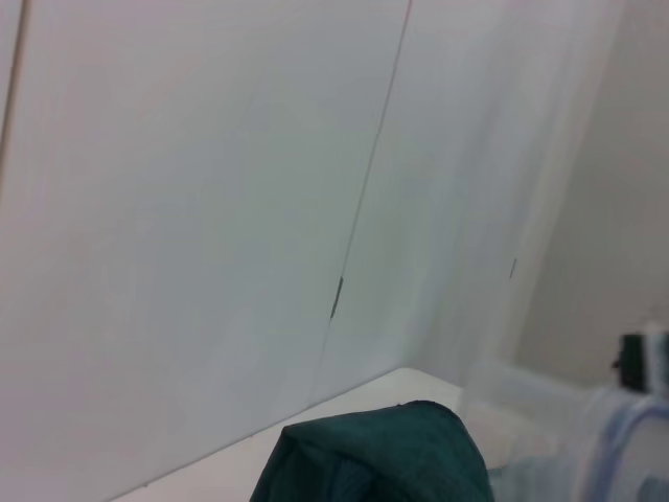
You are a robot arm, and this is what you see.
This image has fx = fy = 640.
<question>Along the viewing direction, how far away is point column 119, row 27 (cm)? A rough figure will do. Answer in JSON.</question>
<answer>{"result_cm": 33}</answer>
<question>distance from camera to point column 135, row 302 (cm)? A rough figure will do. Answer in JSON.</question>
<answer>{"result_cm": 39}</answer>
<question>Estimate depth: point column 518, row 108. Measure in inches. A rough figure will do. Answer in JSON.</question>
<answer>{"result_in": 38}</answer>
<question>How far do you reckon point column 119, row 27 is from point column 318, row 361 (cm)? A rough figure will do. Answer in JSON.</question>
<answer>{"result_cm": 40}</answer>
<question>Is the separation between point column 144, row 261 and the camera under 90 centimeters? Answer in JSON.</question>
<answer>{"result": true}</answer>
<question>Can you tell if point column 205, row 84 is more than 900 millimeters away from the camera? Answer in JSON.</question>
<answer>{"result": false}</answer>
